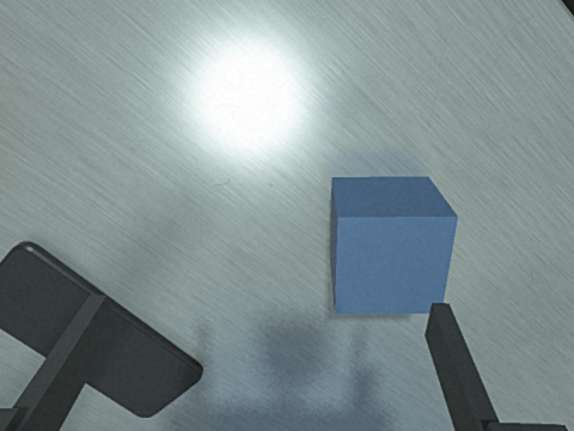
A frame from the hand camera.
### The phone @ (x=48, y=304) is how far from the camera? Answer in centimeters.
27.4 cm

### How far is point (x=264, y=354) to point (x=573, y=138)? Answer in centimeters.
22.5 cm

### Give me the range from the camera to the cube @ (x=389, y=244). Answer in centimeters.
19.7 cm

